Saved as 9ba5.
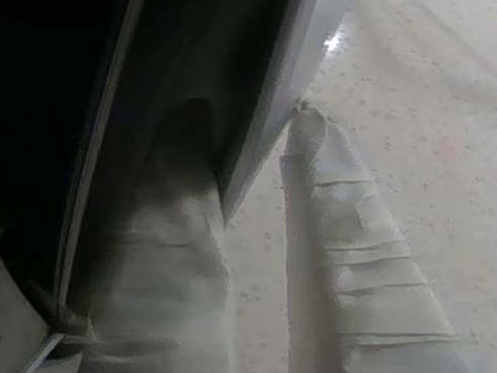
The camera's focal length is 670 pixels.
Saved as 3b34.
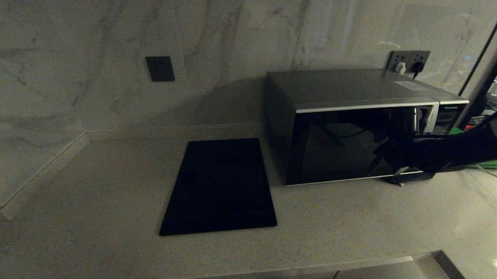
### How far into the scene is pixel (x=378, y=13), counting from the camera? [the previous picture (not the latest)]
17 in

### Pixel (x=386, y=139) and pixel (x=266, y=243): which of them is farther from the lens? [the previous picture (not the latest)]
pixel (x=386, y=139)

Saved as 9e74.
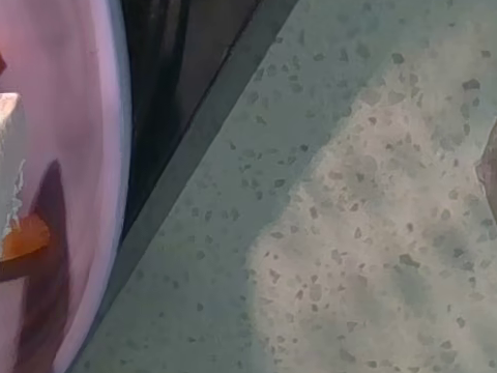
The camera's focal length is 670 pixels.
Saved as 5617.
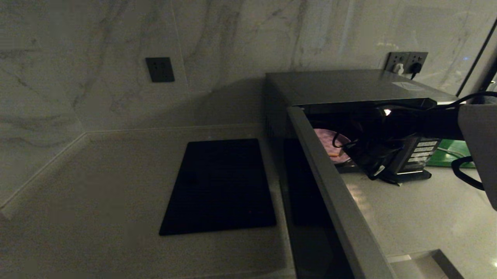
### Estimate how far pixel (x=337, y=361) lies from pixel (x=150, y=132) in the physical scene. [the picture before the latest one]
4 in

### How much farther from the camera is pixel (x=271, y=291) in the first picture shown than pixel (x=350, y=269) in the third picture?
4 in

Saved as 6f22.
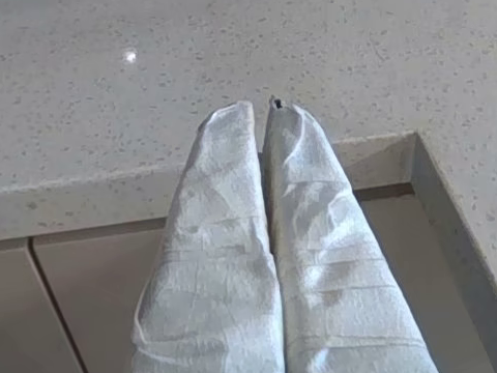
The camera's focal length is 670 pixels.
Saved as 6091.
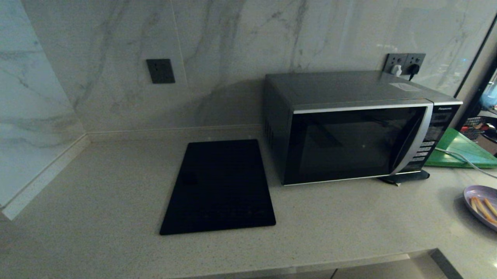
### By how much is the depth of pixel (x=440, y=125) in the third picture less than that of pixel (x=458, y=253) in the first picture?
7 in

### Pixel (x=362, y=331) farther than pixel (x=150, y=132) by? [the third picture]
2 in

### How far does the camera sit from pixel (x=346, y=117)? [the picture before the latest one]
14 in

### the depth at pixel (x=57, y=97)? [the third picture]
5 in

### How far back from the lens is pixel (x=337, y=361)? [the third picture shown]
8 in

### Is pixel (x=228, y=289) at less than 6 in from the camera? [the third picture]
nope

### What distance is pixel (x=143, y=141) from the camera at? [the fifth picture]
14 in

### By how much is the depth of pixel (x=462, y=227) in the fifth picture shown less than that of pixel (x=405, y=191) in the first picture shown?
2 in

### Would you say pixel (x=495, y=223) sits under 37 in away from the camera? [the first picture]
yep

